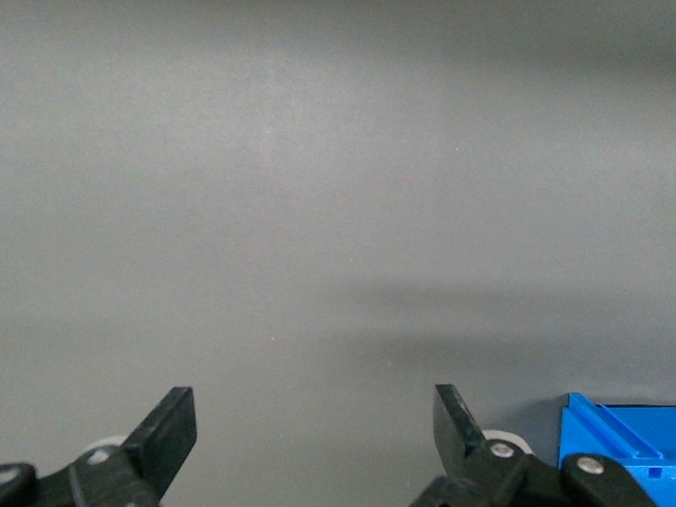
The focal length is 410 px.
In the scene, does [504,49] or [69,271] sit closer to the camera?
[504,49]

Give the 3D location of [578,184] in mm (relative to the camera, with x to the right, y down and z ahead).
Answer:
(296, -92, 507)

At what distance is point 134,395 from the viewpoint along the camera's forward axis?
563 millimetres

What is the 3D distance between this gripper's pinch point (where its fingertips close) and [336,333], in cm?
38.0

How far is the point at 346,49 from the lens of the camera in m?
0.488

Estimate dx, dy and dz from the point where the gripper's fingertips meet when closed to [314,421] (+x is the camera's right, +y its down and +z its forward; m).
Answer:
(-0.027, 0.164, 0.399)

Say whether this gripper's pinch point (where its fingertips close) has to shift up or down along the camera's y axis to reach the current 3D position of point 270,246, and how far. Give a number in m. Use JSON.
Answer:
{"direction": "up", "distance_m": 0.077}

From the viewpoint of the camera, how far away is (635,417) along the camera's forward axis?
511 millimetres

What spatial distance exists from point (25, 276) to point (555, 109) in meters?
0.711

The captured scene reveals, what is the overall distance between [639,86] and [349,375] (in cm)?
50.8

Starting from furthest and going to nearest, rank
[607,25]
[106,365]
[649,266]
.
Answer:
[106,365]
[649,266]
[607,25]

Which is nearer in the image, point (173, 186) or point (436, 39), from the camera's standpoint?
point (436, 39)

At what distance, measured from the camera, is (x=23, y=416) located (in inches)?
22.52

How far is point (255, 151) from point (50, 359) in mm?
403

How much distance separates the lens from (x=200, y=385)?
558mm

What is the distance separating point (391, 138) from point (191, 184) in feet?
0.843

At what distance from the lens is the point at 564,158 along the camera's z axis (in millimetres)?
502

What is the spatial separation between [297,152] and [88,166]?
0.877ft

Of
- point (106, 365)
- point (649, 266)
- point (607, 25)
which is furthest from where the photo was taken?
point (106, 365)

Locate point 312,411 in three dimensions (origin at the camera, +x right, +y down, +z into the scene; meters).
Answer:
(-0.040, 0.211, 0.561)

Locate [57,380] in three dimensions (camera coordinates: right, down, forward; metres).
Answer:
(-0.394, 0.170, 0.562)

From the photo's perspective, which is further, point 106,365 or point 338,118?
point 106,365

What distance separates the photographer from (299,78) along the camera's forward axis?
49.5 cm

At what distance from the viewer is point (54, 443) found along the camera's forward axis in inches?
22.74

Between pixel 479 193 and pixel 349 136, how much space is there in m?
0.177

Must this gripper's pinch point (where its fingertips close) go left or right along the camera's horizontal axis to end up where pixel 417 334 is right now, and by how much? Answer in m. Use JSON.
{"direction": "right", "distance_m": 0.111}

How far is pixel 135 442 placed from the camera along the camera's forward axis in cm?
11.5
